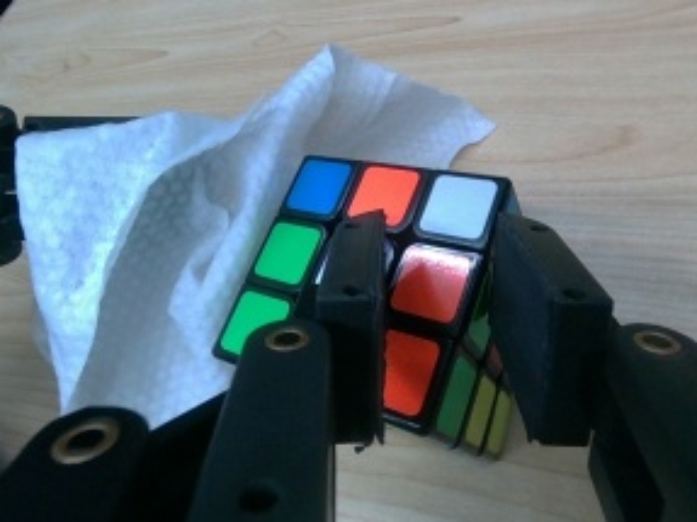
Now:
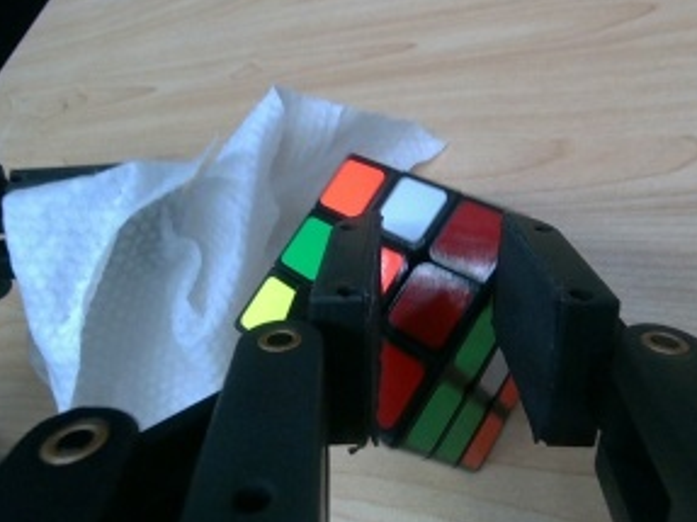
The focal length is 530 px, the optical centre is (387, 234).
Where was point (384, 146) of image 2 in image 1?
[428, 124]
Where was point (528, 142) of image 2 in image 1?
[589, 126]
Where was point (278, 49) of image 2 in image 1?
[305, 17]
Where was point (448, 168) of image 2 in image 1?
[499, 151]
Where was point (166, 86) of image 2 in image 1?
[179, 50]
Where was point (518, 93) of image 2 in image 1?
[577, 74]
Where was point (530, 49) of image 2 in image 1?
[590, 29]
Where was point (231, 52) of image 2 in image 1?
[253, 17]
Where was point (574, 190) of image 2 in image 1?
[642, 181]
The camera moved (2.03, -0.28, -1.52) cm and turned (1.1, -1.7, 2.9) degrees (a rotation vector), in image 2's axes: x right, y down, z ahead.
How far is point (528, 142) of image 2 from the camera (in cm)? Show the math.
In image 1: (589, 126)
Lens distortion: small
Without the rotation = (589, 126) rotated by (-1.1, 1.7, -2.9) degrees = (601, 125)
Parallax in x = 601 - 528 = 73 px
Pixels from centre = 601 - 387 = 214 px
Depth = (focal length * move right - pixels from centre * move ahead) / parallax = (530 * 2.03 - 214 * (-1.52)) / 73 = (1075.9 - (-325.28)) / 73 = 1401.18 / 73 = 19.2 cm
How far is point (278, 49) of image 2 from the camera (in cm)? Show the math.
In image 1: (305, 17)
Lens distortion: small
Without the rotation = (305, 17) rotated by (-1.1, 1.7, -2.9) degrees = (311, 34)
Parallax in x = 311 - 278 = 33 px
Pixels from centre = 311 - 387 = -76 px
Depth = (focal length * move right - pixels from centre * move ahead) / parallax = (530 * 2.03 - (-76) * (-1.52)) / 33 = (1075.9 - 115.52) / 33 = 960.38 / 33 = 29.1 cm
